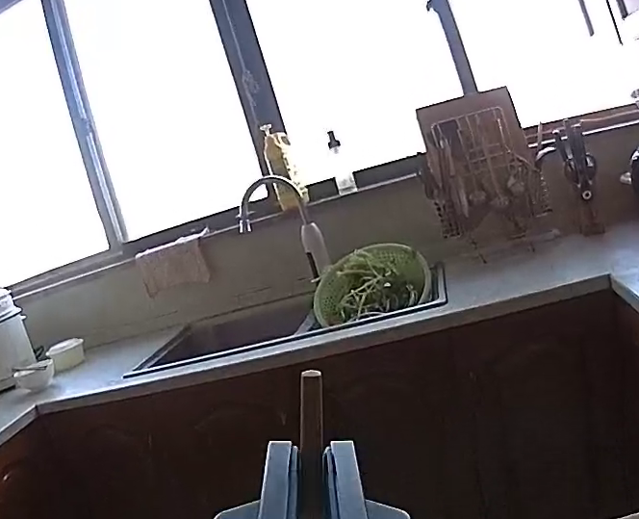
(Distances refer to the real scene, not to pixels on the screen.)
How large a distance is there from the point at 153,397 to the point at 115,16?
142.1 centimetres

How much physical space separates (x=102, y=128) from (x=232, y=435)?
4.265 feet

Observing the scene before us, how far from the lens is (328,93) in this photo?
6.105ft

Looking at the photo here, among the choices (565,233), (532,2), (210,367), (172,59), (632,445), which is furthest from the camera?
(172,59)

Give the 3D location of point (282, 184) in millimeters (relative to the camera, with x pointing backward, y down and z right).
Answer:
(-1722, -219, -107)

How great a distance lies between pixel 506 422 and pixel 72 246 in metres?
1.685

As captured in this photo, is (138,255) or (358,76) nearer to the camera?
(358,76)

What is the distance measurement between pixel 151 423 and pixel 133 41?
1.361 meters

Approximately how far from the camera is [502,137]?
1.456 meters

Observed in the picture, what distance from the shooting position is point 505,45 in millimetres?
1734

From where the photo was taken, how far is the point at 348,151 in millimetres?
1854

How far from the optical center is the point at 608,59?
1665 mm

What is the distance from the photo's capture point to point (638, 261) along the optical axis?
3.604 feet

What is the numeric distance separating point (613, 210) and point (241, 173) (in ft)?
3.879

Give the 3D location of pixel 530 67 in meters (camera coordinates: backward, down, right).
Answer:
(-1.726, -0.611, 0.665)

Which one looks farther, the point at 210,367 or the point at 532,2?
the point at 532,2

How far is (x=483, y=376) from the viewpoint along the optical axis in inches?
46.32

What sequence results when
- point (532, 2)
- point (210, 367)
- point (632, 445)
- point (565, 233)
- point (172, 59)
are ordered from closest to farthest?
point (632, 445) < point (210, 367) < point (565, 233) < point (532, 2) < point (172, 59)

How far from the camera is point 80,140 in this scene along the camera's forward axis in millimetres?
2035

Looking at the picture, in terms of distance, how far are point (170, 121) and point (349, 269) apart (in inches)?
35.76

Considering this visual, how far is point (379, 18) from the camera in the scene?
1.799 m

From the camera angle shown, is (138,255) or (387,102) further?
(138,255)

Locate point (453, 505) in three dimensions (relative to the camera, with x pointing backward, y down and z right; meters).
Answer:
(-1.247, 0.554, 0.310)
